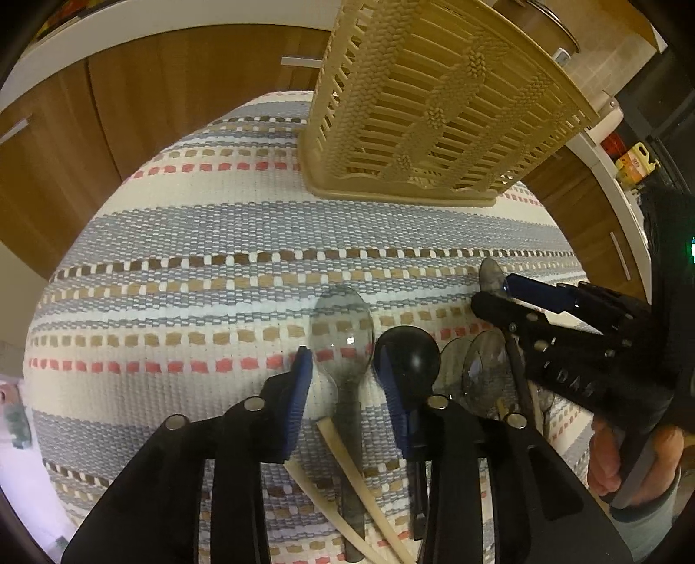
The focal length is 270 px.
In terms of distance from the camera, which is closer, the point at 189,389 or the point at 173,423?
the point at 173,423

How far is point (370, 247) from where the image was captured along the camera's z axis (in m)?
0.17

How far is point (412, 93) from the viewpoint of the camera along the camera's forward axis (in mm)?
97

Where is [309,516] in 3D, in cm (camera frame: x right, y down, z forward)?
(-2.0, 12.0, 10.1)

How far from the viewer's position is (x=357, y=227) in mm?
167

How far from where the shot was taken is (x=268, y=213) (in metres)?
0.15

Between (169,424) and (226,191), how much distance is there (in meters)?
0.14

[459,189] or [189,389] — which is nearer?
[189,389]

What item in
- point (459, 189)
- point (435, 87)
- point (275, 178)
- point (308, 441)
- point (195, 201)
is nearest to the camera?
point (435, 87)

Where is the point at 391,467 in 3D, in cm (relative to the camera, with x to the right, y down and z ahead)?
(2.5, 10.1, 12.3)

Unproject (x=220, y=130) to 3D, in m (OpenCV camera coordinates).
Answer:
(-0.096, -0.119, 0.161)

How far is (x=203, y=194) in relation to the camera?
0.467 feet

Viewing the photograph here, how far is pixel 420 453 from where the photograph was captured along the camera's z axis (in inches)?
2.45

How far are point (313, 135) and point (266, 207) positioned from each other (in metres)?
0.06

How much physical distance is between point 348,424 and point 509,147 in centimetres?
19.9

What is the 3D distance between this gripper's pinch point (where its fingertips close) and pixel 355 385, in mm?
18

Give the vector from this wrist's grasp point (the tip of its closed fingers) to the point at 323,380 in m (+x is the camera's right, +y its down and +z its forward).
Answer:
(-0.012, 0.013, 0.000)

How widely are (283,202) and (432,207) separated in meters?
0.11

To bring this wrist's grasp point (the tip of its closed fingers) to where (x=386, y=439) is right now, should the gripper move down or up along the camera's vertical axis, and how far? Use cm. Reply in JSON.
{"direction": "down", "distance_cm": 4.9}

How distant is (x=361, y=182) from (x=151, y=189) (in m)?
0.14

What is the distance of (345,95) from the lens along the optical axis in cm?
9.9

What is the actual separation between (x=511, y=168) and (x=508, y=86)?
0.10 m

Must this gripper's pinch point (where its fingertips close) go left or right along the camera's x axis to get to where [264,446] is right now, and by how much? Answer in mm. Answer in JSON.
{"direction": "left", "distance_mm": 24}

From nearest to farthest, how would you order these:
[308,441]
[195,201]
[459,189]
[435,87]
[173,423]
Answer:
[173,423]
[435,87]
[308,441]
[195,201]
[459,189]

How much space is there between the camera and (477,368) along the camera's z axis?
160 mm

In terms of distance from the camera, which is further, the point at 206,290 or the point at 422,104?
the point at 206,290

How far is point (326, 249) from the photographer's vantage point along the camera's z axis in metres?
0.16
